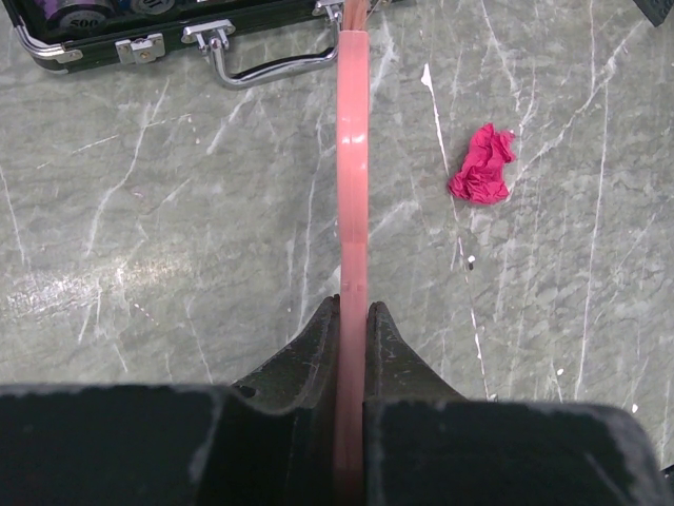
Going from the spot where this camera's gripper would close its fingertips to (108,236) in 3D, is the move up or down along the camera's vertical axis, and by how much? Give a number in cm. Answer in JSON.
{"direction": "up", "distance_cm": 2.9}

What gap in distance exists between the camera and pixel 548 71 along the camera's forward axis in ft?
1.432

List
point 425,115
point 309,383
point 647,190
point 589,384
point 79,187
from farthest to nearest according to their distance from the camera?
point 647,190, point 589,384, point 425,115, point 79,187, point 309,383

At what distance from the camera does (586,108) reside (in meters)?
0.447

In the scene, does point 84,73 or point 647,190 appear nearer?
point 84,73

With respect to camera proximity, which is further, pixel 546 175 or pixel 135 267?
pixel 546 175

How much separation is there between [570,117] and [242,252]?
34.9 centimetres

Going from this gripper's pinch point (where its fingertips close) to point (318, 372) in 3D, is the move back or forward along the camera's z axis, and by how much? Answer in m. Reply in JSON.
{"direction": "back", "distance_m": 0.061}

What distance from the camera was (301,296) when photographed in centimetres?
34.5

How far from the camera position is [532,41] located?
1.422 feet

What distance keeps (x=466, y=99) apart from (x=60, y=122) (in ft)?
1.033

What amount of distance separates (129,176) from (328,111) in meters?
0.153

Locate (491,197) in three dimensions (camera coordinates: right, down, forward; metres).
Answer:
(0.130, -0.046, 0.371)

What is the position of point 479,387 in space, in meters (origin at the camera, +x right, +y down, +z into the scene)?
(0.124, 0.117, 0.384)

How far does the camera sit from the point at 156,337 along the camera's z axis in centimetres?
31.5

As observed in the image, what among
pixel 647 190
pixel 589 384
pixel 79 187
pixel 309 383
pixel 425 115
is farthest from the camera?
pixel 647 190

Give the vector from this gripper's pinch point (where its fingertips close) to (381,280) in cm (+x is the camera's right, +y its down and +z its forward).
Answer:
(2.9, 0.4, 21.6)

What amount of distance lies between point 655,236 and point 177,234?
47.7cm

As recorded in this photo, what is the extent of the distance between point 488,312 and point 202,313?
0.237 metres

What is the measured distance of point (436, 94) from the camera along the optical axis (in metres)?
0.395

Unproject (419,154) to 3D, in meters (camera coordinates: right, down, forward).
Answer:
(0.071, -0.084, 0.385)

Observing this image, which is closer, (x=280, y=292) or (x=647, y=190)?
(x=280, y=292)

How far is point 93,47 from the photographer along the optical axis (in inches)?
11.18

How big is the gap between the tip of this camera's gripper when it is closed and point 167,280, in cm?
21.0

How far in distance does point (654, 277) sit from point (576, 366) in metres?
0.144

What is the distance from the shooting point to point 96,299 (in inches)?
12.07

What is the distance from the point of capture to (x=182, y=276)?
1.059 feet
